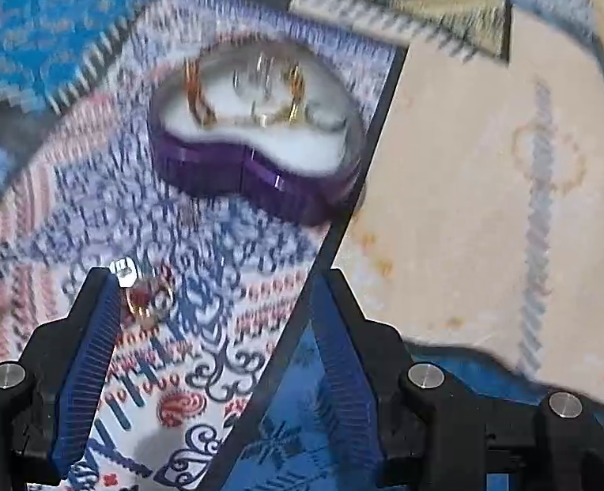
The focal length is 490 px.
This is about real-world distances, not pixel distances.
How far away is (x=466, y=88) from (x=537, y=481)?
0.882 feet

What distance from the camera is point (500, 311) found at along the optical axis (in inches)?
8.22

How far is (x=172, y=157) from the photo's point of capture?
0.21 metres

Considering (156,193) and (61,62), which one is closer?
(156,193)

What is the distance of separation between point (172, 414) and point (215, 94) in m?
0.15

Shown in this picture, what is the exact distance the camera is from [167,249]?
20.9 cm

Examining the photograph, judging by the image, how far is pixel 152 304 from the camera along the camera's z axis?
0.634 feet

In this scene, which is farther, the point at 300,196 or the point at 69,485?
the point at 300,196

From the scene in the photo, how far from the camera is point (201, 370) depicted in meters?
0.18

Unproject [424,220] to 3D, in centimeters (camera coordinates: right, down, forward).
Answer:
(6.0, -1.0, 23.3)

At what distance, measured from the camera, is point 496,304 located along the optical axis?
211mm

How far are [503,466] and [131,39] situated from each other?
30.3 cm

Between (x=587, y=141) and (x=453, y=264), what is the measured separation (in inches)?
5.83

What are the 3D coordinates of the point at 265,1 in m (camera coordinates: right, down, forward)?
(-0.021, -0.164, 0.302)

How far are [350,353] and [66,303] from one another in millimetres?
142

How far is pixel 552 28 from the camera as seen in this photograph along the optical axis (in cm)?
34.1

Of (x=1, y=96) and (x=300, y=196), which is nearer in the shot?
(x=300, y=196)

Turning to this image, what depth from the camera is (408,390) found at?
0.08 metres

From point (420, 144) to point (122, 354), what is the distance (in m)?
0.19

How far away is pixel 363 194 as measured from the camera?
23.7cm

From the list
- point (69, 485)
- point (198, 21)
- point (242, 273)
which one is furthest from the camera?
point (198, 21)

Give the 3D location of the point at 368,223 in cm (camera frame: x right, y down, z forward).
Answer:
(3.1, -1.0, 22.7)

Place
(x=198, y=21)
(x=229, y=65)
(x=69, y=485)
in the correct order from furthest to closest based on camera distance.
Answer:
(x=198, y=21) > (x=229, y=65) > (x=69, y=485)
